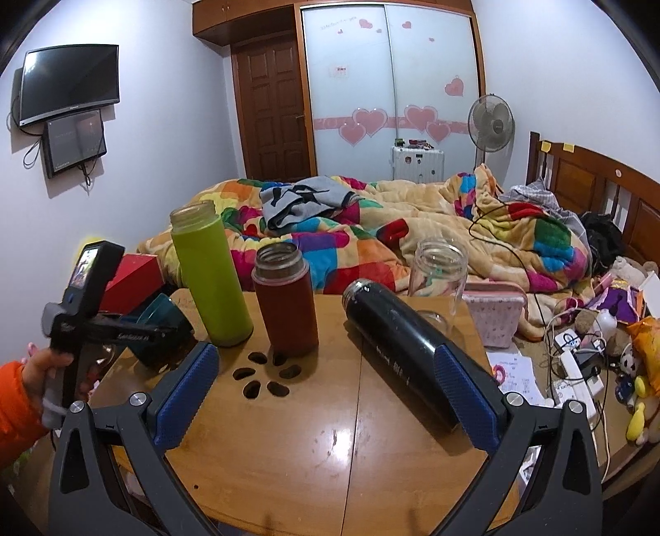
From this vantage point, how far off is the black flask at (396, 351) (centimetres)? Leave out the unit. 23.3
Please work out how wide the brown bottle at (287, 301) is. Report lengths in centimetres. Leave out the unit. 5.8
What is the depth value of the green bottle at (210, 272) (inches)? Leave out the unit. 10.2
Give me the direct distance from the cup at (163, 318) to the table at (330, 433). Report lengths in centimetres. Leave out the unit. 23.3
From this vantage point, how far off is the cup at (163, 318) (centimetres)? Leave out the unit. 26.6
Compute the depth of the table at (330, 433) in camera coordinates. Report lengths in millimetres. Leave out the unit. 206
